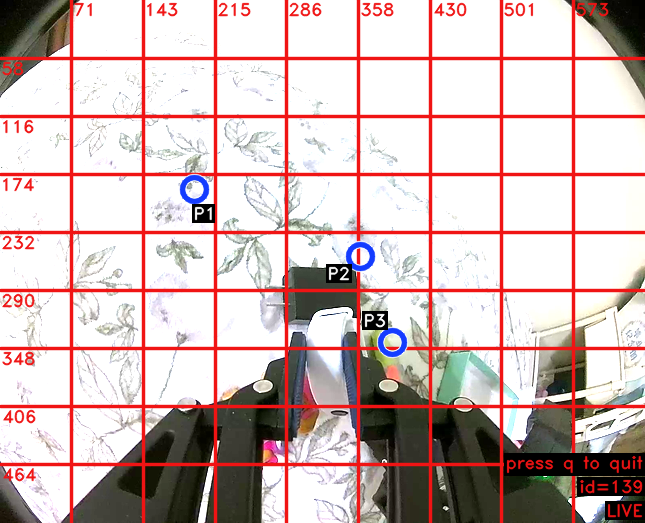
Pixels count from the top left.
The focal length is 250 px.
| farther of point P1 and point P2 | Point P2 |
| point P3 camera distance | 22.5 centimeters |
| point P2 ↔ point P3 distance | 8.7 centimeters |
